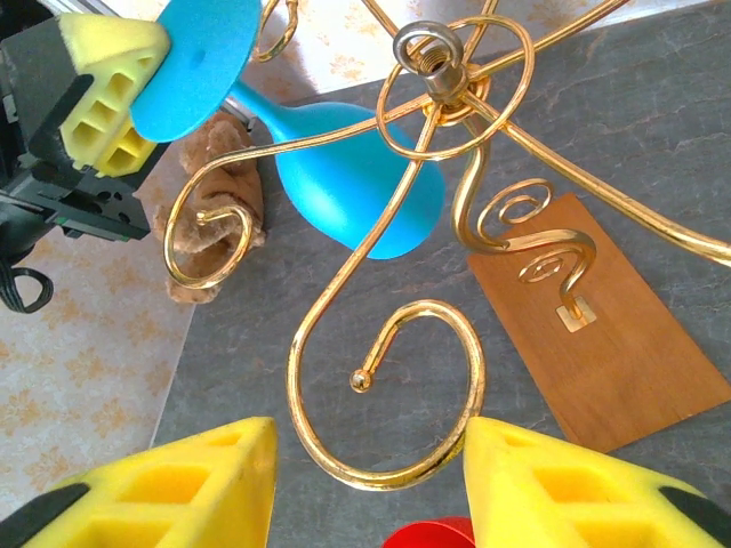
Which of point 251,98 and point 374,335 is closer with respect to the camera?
point 251,98

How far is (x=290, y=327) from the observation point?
588 millimetres

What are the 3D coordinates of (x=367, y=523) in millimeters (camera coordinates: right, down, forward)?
(-3, 256, 448)

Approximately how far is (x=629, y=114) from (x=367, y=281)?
0.33 metres

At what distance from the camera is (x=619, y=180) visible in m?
0.42

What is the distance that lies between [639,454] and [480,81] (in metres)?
0.34

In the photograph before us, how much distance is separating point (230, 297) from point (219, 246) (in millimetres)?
87

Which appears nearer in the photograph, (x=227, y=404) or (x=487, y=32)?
(x=487, y=32)

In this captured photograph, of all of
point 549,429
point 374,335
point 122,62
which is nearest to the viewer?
point 122,62

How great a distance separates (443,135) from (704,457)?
412 mm

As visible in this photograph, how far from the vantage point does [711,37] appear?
0.42 meters

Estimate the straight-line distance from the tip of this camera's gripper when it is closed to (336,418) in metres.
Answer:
0.44

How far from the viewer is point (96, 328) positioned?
2.173 ft

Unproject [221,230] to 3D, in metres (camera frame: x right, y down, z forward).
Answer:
(-0.190, -0.051, 0.569)

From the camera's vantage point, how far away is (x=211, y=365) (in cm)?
64.6

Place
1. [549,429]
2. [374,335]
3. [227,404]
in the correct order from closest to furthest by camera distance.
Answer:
[549,429]
[374,335]
[227,404]

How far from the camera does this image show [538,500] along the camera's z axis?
0.199 ft

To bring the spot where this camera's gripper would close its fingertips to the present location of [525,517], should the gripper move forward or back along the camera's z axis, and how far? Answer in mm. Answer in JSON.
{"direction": "back", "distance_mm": 34}

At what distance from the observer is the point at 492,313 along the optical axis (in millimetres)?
449

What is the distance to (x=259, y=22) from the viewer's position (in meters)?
0.16

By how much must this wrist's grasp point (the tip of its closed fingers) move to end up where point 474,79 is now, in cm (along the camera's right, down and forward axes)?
(3.5, -10.0, 5.6)

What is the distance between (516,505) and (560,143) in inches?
18.70

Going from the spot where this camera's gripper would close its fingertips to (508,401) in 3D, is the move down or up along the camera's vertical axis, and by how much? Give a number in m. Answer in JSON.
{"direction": "down", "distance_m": 0.087}

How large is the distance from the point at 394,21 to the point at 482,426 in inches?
22.44

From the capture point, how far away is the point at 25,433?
593mm

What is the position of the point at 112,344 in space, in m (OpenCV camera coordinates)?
(-0.397, 0.114, 0.682)

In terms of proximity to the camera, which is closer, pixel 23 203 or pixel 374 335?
pixel 23 203
